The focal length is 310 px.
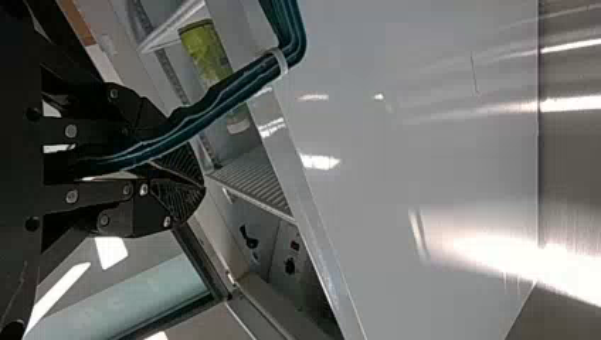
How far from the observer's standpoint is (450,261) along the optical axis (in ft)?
1.30

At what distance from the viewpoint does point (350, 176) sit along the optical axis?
9.86 inches

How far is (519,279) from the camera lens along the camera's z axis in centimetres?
63.6

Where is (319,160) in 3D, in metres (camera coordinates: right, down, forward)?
(0.014, -0.006, 0.227)

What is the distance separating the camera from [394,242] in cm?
30.3

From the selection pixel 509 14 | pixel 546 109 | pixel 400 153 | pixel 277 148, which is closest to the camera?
pixel 277 148

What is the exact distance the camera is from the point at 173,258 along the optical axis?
2.349ft

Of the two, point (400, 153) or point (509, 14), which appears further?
point (509, 14)

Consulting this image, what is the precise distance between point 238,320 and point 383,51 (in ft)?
2.04

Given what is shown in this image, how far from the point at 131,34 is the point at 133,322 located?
62.4 cm

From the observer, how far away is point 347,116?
0.24m

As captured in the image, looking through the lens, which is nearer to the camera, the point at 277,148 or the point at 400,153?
the point at 277,148

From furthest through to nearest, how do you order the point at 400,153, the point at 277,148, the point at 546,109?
the point at 546,109
the point at 400,153
the point at 277,148

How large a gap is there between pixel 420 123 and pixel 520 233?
46.9 centimetres

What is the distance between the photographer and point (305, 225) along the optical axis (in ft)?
0.79

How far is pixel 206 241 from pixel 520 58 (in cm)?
68.6

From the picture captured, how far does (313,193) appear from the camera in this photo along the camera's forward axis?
0.23 meters

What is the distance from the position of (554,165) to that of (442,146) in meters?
0.45

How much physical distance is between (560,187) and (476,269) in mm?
333

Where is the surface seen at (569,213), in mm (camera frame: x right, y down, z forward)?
(559, 93, 633)

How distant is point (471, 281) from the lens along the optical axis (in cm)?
45.6

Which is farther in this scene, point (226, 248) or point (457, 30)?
point (226, 248)

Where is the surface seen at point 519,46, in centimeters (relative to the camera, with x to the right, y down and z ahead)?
(35.8, -20.2, 49.8)
